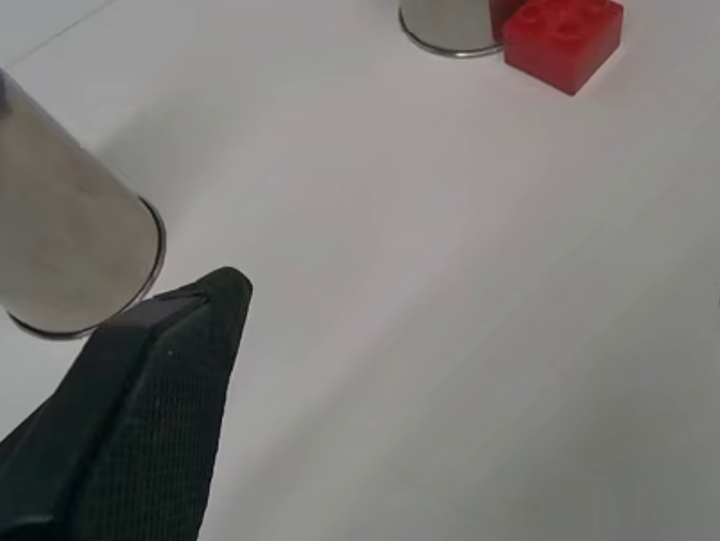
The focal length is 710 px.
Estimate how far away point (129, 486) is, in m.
0.06
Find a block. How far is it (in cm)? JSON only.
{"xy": [563, 34], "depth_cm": 24.5}
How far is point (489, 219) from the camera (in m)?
0.23
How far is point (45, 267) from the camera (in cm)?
21.1
